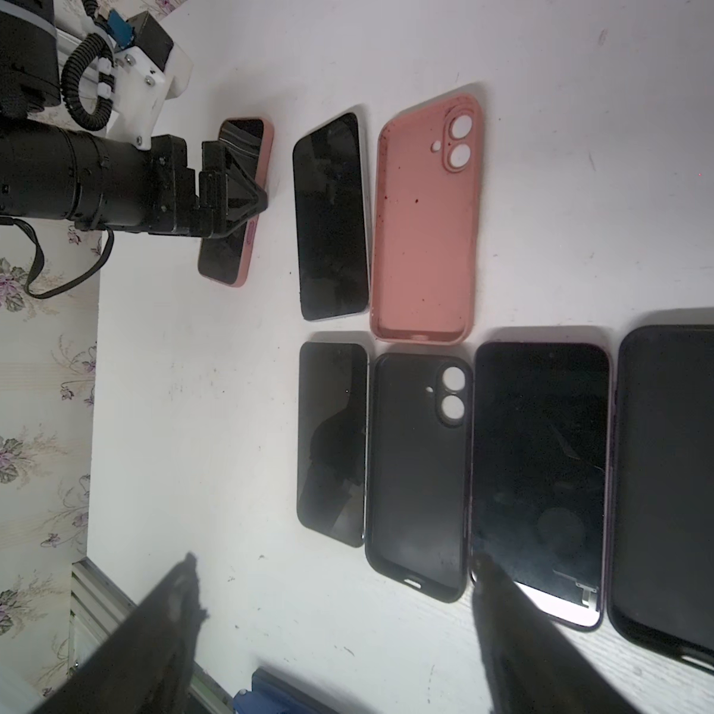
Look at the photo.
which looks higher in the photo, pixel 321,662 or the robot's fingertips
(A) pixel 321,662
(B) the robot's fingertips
B
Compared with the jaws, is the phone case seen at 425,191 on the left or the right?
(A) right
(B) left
A
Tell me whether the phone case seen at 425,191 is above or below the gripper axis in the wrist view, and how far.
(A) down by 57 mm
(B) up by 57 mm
B
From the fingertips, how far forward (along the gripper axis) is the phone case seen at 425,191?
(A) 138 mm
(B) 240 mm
B
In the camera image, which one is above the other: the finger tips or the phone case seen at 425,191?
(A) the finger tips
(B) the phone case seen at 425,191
B
